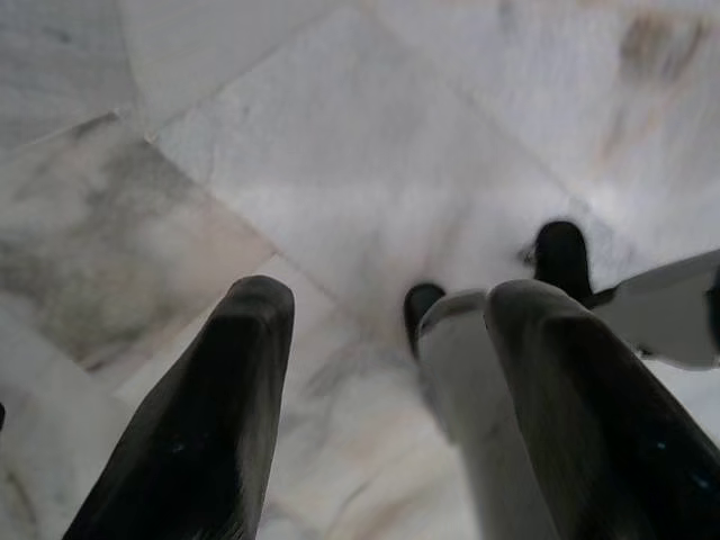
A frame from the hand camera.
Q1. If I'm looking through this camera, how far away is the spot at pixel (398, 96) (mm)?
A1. Along the camera's viewing axis, the spot at pixel (398, 96) is 599 mm out.

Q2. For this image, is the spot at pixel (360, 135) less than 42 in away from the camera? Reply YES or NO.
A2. YES

